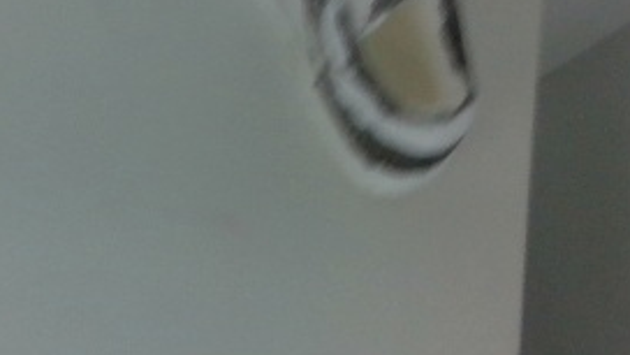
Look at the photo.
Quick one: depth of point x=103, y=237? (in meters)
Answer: about 0.378 m
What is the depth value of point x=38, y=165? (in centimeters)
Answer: about 37.6 cm
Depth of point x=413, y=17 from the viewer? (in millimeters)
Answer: about 353 mm
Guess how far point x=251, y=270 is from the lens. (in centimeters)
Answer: about 39.0 cm
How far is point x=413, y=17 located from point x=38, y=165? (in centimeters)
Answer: about 14.3 cm
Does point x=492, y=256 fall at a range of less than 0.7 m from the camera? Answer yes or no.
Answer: yes
